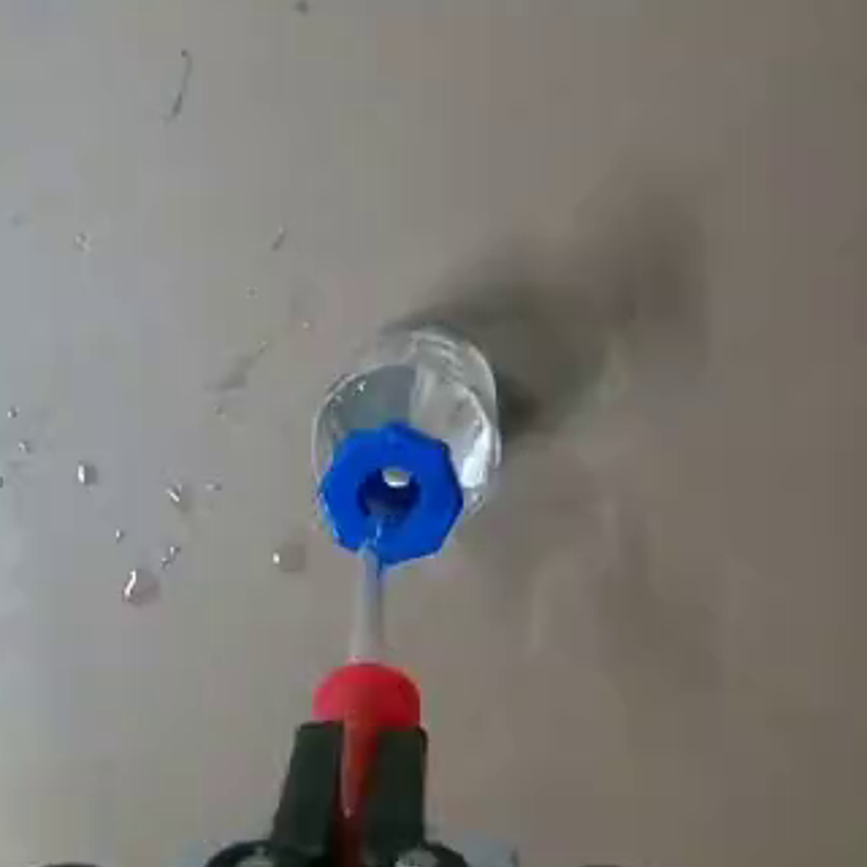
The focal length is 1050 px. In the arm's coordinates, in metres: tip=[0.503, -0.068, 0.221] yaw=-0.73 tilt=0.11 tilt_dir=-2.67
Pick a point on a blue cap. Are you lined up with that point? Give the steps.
Blue cap: at (410, 516)
Going straight down, the gripper lands at: (408, 530)
Offset right in the picture ~ 0.001 m
Offset up in the picture ~ 0.003 m
Picture right, in the arm's axes = (cos(yaw), sin(yaw)) = (cos(-0.73), sin(-0.73)) = (0.745, -0.667)
Picture up, in the arm's axes = (-sin(yaw), cos(yaw)) = (0.667, 0.745)
Move = offset right * picture right + offset up * picture up = 0.001 * (0.745, -0.667) + 0.003 * (0.667, 0.745) = (0.003, 0.002) m
New position = tip + move = (0.503, -0.068) + (0.003, 0.002) = (0.506, -0.066) m
Length of the move = sqrt(0.003**2 + 0.002**2) = 0.004 m
Lined up (within 0.02 m)? 0.004 < 0.02, so yes
